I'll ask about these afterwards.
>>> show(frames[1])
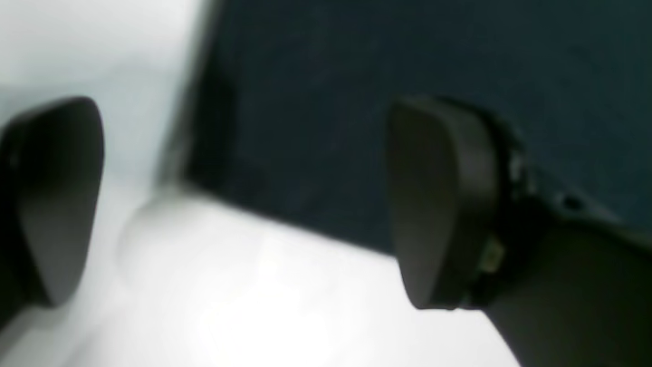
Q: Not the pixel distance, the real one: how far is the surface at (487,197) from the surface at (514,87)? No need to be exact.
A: 136 mm
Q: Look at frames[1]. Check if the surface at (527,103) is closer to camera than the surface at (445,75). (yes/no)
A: no
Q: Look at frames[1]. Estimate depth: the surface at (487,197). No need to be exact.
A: 78 mm
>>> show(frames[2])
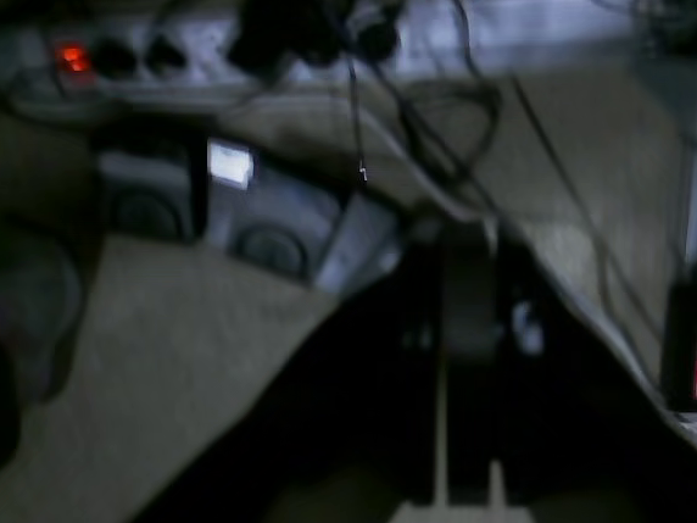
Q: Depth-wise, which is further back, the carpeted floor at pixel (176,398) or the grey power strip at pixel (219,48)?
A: the carpeted floor
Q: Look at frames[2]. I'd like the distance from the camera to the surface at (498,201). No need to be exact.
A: 627 mm
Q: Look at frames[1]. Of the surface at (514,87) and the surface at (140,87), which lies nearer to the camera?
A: the surface at (140,87)
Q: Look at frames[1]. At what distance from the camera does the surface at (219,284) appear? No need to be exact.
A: 131 mm
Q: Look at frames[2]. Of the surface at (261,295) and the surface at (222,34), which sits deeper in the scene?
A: the surface at (261,295)
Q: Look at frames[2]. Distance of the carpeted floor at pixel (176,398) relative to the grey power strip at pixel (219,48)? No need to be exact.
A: 437 mm
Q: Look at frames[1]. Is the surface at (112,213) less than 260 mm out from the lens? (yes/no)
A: yes
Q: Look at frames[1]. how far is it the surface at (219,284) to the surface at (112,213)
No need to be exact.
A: 34 mm
